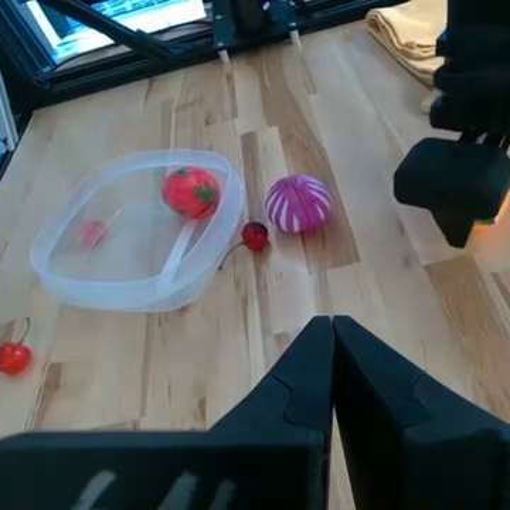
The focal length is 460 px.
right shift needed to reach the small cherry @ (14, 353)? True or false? False.
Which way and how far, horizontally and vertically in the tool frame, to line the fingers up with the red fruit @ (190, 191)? 10.4cm to the left, 3.8cm down.
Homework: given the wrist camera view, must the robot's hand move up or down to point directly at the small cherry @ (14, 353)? Down.
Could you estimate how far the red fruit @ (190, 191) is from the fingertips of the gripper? Around 33.9cm.
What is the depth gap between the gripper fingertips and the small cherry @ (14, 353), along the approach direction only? Around 21.7cm.
